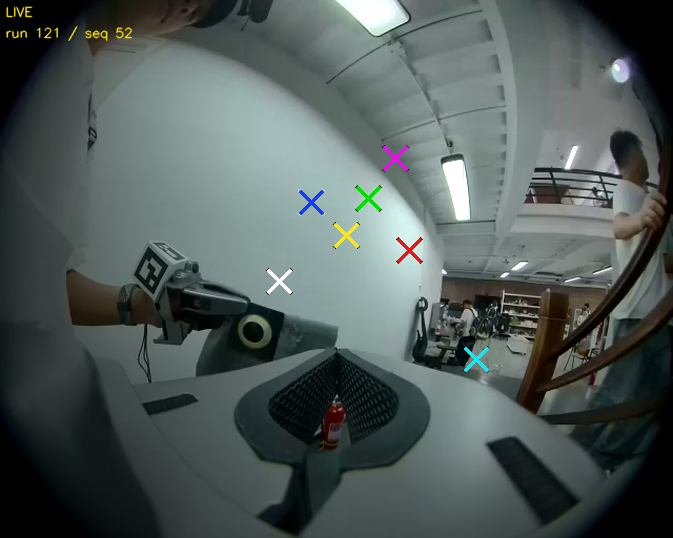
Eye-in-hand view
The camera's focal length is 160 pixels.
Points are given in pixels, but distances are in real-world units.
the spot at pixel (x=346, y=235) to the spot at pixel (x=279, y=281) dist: 48.5 centimeters
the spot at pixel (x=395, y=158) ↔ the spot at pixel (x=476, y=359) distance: 408.4 centimeters
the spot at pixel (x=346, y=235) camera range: 94.5 centimeters
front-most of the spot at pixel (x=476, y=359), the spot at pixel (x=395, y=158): The spot at pixel (x=395, y=158)
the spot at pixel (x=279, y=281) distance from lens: 66.0 centimeters
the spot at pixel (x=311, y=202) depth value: 75.3 centimeters
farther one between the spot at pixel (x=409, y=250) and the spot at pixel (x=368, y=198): The spot at pixel (x=409, y=250)
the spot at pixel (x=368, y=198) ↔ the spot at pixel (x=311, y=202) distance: 52.1 centimeters
